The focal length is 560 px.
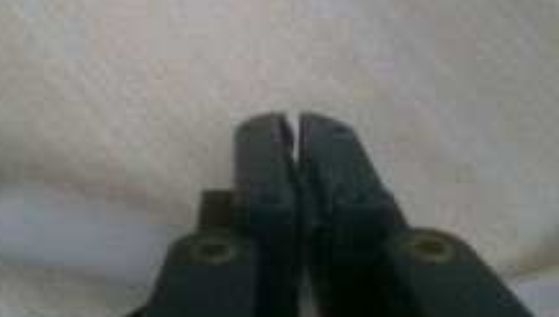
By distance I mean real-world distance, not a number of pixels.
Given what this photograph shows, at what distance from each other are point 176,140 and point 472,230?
68mm

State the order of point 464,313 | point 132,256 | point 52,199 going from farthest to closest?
point 52,199 > point 132,256 > point 464,313

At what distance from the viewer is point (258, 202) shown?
7.8 centimetres

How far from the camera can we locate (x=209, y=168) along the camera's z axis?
124 millimetres

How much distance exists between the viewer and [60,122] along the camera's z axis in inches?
4.84

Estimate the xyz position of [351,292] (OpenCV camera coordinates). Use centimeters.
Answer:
(1.0, 1.8, 7.9)

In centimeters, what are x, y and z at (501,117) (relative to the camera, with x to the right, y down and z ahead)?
(4.9, -0.9, 12.9)

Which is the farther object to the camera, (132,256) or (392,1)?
(392,1)

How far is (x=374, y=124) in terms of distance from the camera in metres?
0.13

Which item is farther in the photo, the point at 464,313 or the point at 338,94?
the point at 338,94

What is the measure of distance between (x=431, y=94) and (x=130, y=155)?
6.9 centimetres

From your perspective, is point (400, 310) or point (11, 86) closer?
point (400, 310)

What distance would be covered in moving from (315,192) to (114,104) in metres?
0.06

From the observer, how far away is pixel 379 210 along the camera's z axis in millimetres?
77

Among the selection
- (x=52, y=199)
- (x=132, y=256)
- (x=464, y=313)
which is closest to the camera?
(x=464, y=313)

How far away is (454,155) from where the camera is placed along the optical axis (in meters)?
0.13

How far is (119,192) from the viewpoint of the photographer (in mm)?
123

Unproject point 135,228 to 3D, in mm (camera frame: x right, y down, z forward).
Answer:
(-24, 12, 94)

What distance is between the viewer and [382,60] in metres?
0.13

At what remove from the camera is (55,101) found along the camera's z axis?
123 mm

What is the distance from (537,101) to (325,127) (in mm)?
59

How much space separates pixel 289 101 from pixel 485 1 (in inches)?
2.00

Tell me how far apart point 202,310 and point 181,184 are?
0.214ft
